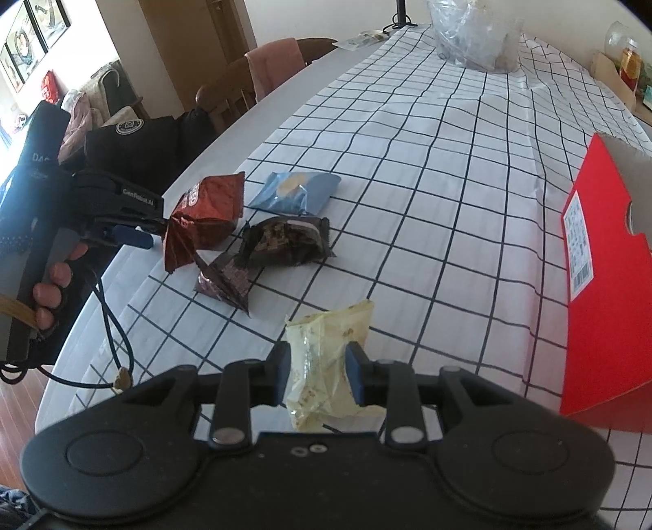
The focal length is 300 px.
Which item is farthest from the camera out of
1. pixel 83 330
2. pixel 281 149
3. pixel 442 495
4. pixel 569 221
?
pixel 281 149

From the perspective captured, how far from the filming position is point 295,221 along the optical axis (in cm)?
25.1

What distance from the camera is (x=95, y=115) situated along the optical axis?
122.9 centimetres

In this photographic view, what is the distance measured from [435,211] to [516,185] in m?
0.111

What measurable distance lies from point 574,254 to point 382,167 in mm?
220

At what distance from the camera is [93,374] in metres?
0.233

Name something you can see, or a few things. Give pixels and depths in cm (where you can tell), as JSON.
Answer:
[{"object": "red Oreo packet", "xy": [208, 215], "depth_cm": 23.5}, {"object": "light blue packet", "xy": [295, 191], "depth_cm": 28.9}, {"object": "red box", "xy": [602, 309]}, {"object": "pale yellow snack packet", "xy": [326, 359]}]

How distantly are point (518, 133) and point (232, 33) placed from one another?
8.799 feet

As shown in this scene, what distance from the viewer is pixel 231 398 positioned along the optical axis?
0.234 feet

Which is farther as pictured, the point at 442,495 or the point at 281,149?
the point at 281,149

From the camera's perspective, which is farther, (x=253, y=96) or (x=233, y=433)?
(x=253, y=96)

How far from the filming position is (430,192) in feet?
0.937

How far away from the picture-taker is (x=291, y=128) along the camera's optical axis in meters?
0.398

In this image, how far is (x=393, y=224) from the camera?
271mm

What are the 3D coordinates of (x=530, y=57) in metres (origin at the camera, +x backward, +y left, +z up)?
(-0.484, -0.550, 0.576)

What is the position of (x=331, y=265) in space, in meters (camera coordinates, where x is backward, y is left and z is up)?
(-0.257, -0.010, 0.010)

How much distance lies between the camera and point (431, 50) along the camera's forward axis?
564 mm
